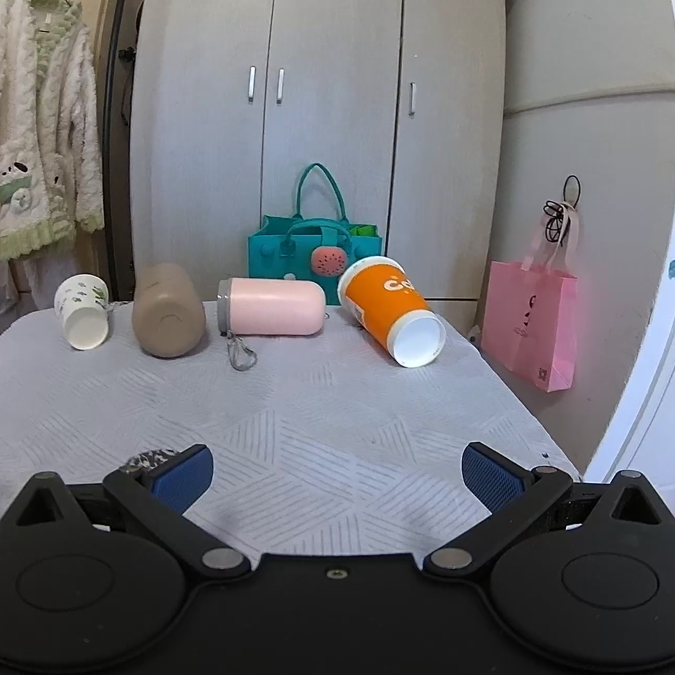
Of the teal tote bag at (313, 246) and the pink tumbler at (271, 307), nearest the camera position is the pink tumbler.
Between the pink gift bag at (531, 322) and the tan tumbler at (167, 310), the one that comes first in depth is the tan tumbler.
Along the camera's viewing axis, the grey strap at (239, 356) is 37.0 cm out.
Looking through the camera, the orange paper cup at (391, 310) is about 37.5 cm away.
